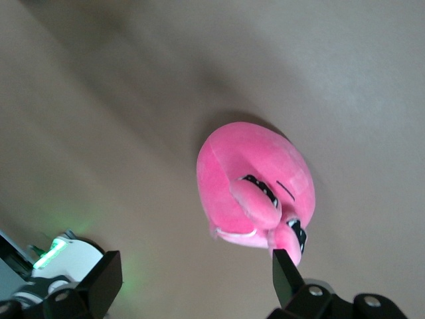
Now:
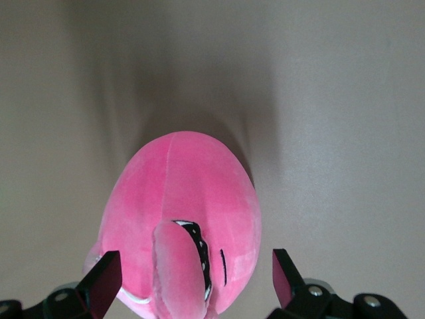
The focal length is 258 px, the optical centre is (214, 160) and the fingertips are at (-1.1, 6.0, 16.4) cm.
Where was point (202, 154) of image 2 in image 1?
[231, 137]
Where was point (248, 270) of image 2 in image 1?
[305, 184]
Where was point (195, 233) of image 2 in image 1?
[251, 179]
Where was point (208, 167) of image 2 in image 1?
[239, 141]
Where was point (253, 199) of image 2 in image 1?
[280, 141]
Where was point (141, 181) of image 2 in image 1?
[209, 174]
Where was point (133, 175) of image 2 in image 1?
[203, 174]
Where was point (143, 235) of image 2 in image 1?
[229, 200]
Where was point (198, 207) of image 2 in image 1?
[246, 166]
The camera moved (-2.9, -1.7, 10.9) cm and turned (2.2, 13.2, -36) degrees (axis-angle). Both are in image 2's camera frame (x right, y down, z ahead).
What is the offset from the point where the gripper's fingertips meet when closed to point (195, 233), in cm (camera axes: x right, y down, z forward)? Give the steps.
In image 1: (251, 179)
Lens distortion: small
Without the rotation = (251, 179) rotated by (-2.2, -13.2, 36) degrees = (174, 188)
Disparity in y = 188 - 233 = -45 px
Pixels from centre = 188 - 160 = 28 px
Depth = (focal length * move down - pixels from centre * move ahead) / disparity = (258 * (-1.7) - 28 * 10.9) / (-45) = (-438.6 - 305.2) / (-45) = -743.8 / (-45) = 16.5 cm
Right of the camera = (x - centre x) * depth / focal length = (195 - 214) * 16.5 / 258 = -1.2 cm
Down from the camera = (y - centre y) * depth / focal length = (233 - 160) * 16.5 / 258 = 4.7 cm
Offset = (right, down, depth) - fingertips = (-1.2, 4.7, 16.5) - (-1.1, 6.0, 16.4) = (-0.1, -1.3, 0.1) cm
Is that point where the fingertips would close? maybe
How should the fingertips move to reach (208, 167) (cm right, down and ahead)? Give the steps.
In image 1: (239, 141)
Lens distortion: small
Without the rotation = (239, 141) rotated by (-2.2, -13.2, 36) degrees = (187, 150)
Disparity in x = 187 - 208 = -21 px
Pixels from centre = 187 - 214 = -27 px
Depth = (focal length * move right - pixels from centre * move ahead) / disparity = (258 * (-2.9) - (-27) * 10.9) / (-21) = (-748.2 - (-294.3)) / (-21) = -453.9 / (-21) = 21.6 cm
Right of the camera = (x - centre x) * depth / focal length = (208 - 214) * 21.6 / 258 = -0.5 cm
Down from the camera = (y - centre y) * depth / focal length = (167 - 160) * 21.6 / 258 = 0.6 cm
Offset = (right, down, depth) - fingertips = (-0.5, 0.6, 21.6) - (-1.1, 6.0, 16.4) = (0.6, -5.4, 5.2) cm
Is that point where the fingertips would close? no
